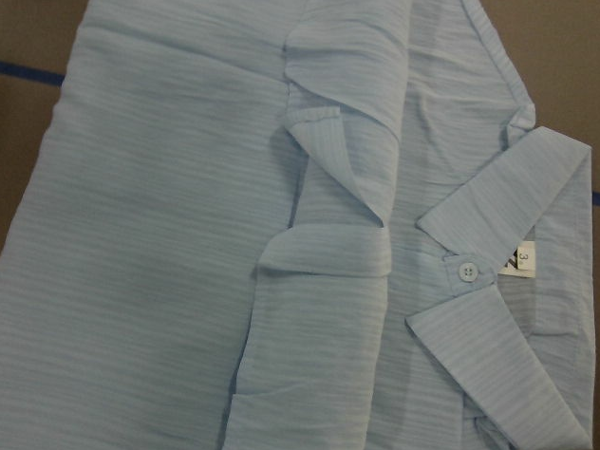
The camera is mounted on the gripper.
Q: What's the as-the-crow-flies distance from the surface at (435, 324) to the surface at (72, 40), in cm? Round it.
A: The distance from the surface at (435, 324) to the surface at (72, 40) is 32 cm.
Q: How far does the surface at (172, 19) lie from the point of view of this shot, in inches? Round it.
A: In this image, the depth of the surface at (172, 19) is roughly 13 in.
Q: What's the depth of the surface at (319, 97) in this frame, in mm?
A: The surface at (319, 97) is at a depth of 317 mm.
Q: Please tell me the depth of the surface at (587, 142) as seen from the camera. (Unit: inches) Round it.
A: Relative to the camera, the surface at (587, 142) sits at a depth of 13 in.
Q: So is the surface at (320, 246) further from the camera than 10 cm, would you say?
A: yes
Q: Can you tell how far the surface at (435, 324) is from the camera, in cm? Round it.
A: The camera sees the surface at (435, 324) at a depth of 28 cm.
